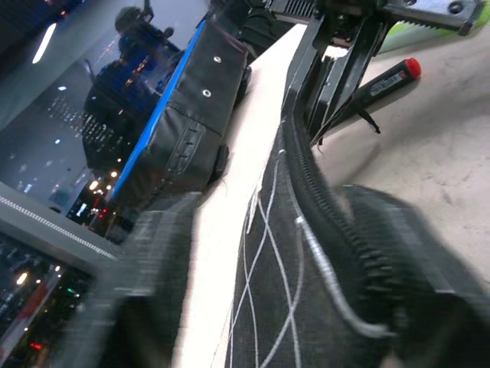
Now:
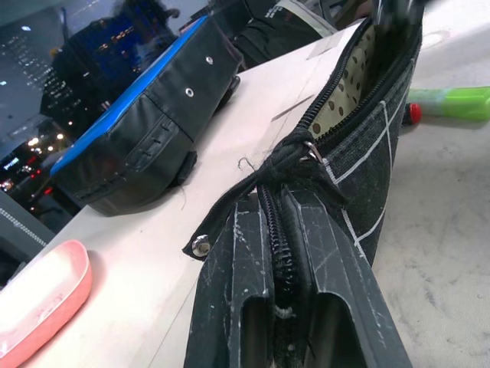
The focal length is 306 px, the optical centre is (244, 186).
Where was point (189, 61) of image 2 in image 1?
[199, 66]
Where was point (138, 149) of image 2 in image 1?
[175, 154]
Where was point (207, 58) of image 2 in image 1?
[215, 58]
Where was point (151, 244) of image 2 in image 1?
[207, 233]
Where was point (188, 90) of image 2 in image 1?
[205, 91]
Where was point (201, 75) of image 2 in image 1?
[213, 75]
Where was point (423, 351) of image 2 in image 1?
[445, 242]
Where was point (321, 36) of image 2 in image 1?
hidden
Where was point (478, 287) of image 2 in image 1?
[488, 175]
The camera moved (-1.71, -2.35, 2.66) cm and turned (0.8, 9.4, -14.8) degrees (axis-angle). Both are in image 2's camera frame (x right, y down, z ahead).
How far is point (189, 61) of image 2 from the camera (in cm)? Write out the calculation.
In image 1: (199, 66)
Lens distortion: small
Without the rotation = (199, 66) rotated by (-0.8, -9.4, 14.8) degrees = (180, 53)
Parallax in x = 180 - 189 = -9 px, too small to triangulate
Depth by eye ~ 45.4 cm
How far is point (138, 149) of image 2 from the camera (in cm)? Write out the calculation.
In image 1: (175, 154)
Lens distortion: small
Without the rotation = (175, 154) rotated by (-0.8, -9.4, 14.8) degrees = (131, 133)
Parallax in y = 133 - 149 = -16 px
Pixels from centre = 133 - 186 = -53 px
Depth = (focal length * move down - pixels from centre * move ahead) / parallax = (306 * (-2.35) - (-53) * 2.66) / (-16) = (-719.1 - (-140.98)) / (-16) = -578.12 / (-16) = 36.1 cm
